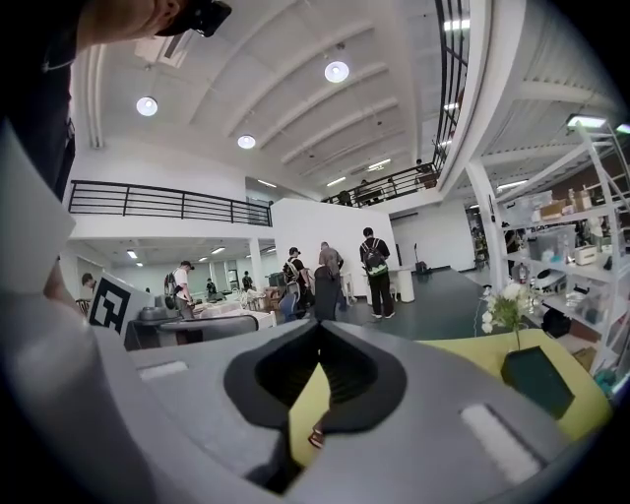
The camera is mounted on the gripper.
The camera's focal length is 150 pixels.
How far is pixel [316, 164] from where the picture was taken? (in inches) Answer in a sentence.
From the lens, pixel [316, 164] is about 275.4 inches away.
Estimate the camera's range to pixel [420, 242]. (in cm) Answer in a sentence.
Along the camera's viewing axis, pixel [420, 242] is 497.6 centimetres out.
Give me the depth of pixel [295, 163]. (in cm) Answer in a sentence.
Seen from the camera, pixel [295, 163] lies at a depth of 669.1 centimetres.
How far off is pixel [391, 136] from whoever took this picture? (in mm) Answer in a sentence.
In camera coordinates, pixel [391, 136] has a depth of 5348 millimetres.
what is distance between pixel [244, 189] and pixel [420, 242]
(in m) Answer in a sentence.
A straight line from pixel [244, 189] to pixel [420, 242] would be 6.822 metres long.
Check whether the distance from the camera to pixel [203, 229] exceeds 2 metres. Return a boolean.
true
